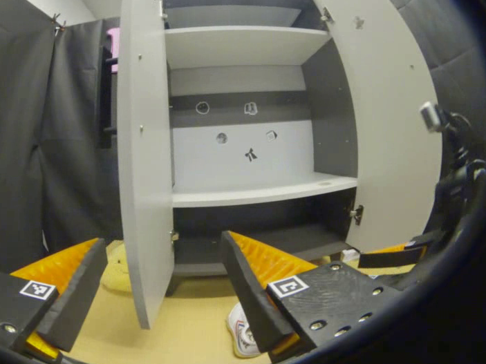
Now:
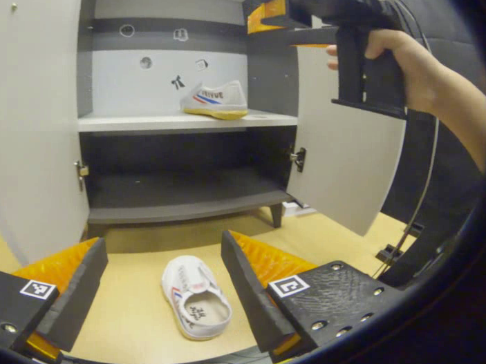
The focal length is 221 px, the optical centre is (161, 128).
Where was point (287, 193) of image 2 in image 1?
[346, 243]
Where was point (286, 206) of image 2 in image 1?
[345, 253]
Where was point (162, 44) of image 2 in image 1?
[235, 119]
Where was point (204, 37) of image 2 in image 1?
[271, 108]
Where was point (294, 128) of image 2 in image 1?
[354, 189]
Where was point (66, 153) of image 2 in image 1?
[164, 223]
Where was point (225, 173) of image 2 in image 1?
[293, 232]
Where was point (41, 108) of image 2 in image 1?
[153, 195]
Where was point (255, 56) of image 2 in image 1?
[318, 120]
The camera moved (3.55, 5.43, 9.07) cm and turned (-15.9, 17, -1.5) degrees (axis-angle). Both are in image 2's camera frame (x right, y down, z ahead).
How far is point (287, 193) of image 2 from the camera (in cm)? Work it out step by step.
Same point in image 1: (346, 243)
Lens distortion: too large to triangulate
Depth ~ 46.3 cm
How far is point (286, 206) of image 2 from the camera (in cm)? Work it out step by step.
Same point in image 1: (345, 253)
Lens distortion: too large to triangulate
Depth ~ 53.6 cm
